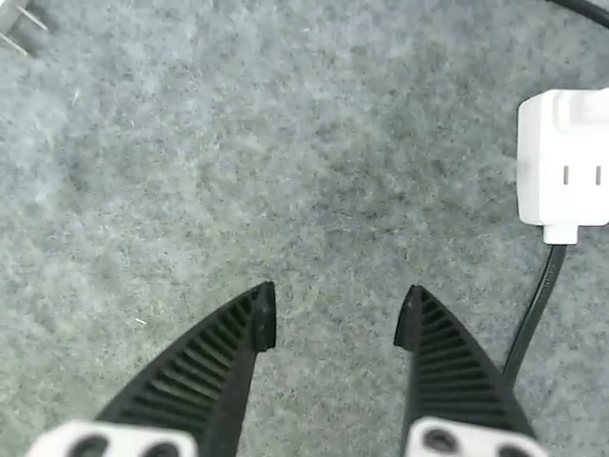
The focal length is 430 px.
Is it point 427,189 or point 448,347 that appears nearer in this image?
point 448,347

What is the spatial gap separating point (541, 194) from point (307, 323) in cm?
10.1

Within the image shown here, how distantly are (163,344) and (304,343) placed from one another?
0.057m

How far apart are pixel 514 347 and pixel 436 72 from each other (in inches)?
4.49

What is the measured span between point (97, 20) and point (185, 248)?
9.8 cm

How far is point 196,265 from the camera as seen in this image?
0.175m

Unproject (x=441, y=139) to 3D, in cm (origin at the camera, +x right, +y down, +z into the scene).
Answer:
(5.6, -3.4, 17.3)

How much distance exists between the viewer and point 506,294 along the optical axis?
0.571 ft

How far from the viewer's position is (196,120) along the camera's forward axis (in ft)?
0.571

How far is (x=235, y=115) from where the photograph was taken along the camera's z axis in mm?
174

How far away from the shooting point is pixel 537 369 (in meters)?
0.176

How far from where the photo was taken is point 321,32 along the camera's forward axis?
6.80 inches

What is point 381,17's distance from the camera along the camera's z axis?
6.78 inches

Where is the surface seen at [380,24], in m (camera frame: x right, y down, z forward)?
(0.032, -0.079, 0.172)

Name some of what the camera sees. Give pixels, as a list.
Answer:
- black cable [533,305]

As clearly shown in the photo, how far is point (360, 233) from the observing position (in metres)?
0.174

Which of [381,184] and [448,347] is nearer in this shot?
[448,347]
